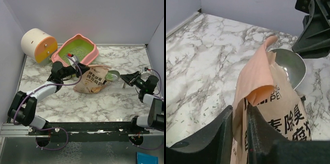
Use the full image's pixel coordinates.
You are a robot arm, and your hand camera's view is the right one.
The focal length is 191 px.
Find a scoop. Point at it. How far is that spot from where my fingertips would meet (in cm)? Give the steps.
Where the fingertips would meet: pixel (240, 109), depth ≈ 14.9 cm
Scoop: pixel (289, 66), depth ≈ 35.2 cm
Ahead = object depth − fingertip depth = 35.2 − 14.9 = 20.3 cm
Right of the fingertips ≈ 8.0 cm
Down from the fingertips ≈ -5.3 cm
Total distance = √(ahead² + right² + down²) = √(20.3² + 8.0² + (-5.3)²) = 22.5 cm
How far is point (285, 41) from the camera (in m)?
0.667
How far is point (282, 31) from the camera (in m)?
0.748
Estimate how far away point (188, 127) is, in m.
0.411
